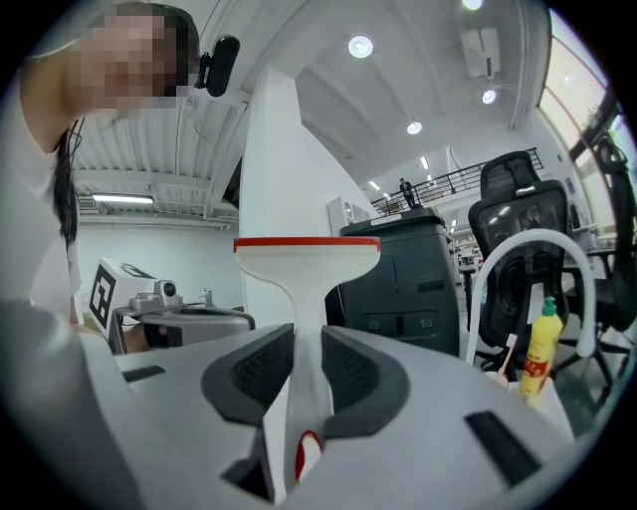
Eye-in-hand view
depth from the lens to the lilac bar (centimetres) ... No lilac bar visible.
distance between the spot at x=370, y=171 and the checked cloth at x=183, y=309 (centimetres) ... Checked cloth not found.
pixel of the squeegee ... x=306, y=261
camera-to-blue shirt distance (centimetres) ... Not in frame.
